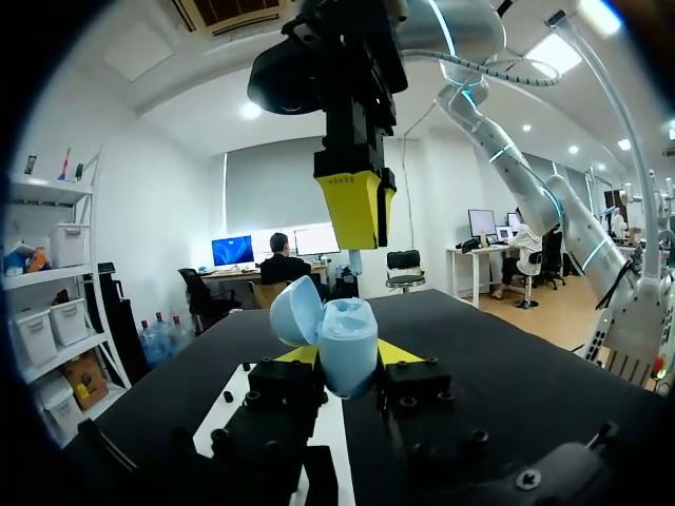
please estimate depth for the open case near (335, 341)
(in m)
0.08 metres
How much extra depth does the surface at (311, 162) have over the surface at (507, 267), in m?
0.64 metres
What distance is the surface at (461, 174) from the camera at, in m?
2.70 metres
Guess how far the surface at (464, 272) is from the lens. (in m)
2.69 metres
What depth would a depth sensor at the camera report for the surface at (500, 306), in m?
2.12 metres
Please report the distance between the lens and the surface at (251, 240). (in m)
2.71 metres
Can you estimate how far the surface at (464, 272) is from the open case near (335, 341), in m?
3.04 metres
